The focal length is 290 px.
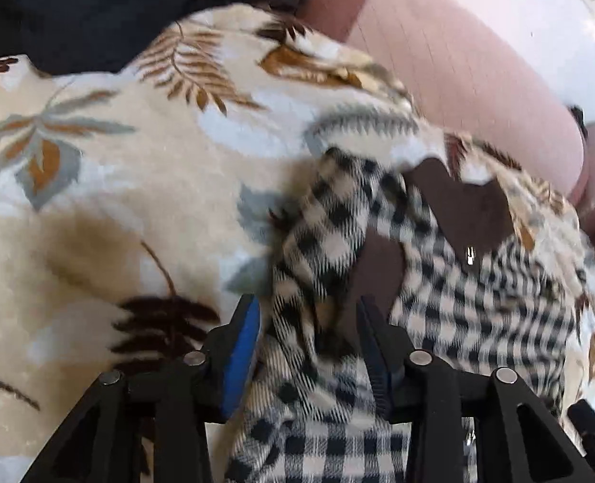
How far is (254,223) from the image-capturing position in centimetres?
21.3

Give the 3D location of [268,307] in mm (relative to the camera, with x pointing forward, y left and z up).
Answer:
(185, 19, -42)

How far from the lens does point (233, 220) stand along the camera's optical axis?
0.676 ft

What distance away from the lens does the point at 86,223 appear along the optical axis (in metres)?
0.147

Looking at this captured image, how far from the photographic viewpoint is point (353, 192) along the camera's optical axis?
0.182m

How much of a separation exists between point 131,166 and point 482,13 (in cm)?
79.3

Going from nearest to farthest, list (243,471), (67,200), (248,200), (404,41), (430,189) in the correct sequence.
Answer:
1. (243,471)
2. (67,200)
3. (248,200)
4. (430,189)
5. (404,41)

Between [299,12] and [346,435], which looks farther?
[299,12]

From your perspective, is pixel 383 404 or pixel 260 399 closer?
pixel 383 404

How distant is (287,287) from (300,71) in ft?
0.973

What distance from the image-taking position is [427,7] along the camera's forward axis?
0.330m

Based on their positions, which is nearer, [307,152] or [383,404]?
[383,404]

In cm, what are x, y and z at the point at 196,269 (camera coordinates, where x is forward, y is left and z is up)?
(17.8, 6.4, -1.8)

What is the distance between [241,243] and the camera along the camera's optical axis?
200 millimetres

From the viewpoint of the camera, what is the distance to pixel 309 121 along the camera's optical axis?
0.958 ft

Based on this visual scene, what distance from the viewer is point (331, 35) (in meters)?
0.371

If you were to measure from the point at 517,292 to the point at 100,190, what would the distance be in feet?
1.400

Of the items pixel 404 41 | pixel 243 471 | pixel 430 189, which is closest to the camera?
pixel 243 471

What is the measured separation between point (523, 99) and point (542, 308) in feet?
1.272

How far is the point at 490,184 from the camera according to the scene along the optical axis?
0.308m

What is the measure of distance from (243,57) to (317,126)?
0.405ft

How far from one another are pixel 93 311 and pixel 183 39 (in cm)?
29.5

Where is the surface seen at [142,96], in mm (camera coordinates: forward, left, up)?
(209, 137, 124)
